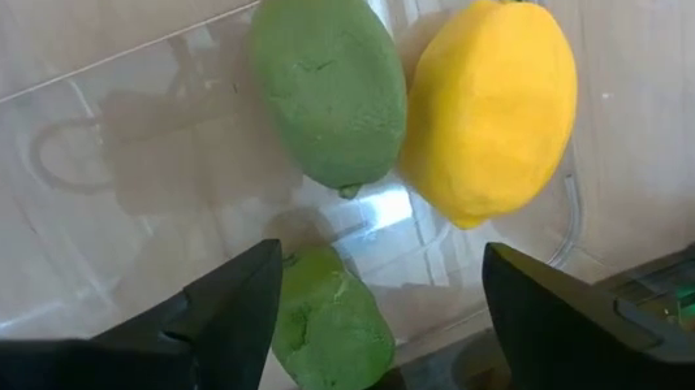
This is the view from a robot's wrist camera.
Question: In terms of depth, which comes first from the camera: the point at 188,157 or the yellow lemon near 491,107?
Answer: yellow lemon near 491,107

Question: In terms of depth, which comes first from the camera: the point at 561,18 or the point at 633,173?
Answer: point at 561,18

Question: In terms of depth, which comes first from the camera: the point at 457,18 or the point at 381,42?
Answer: point at 381,42

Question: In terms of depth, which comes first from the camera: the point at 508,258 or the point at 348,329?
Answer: point at 508,258

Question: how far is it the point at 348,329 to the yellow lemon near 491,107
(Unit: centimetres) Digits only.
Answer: 8.0

